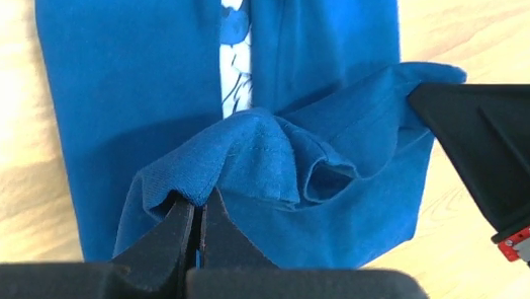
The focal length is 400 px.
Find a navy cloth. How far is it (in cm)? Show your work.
Position in the image: (320, 168)
Endpoints: (50, 82), (418, 82)
Size in pixels = 418 - 50 = 368 px
True size ~ 18.3 cm
Depth = focal length * true size / size in pixels = 400 * 18.3 / 368 = 19.9 cm
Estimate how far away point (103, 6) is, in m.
0.172
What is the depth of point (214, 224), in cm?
10.4
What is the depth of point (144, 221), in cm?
14.9
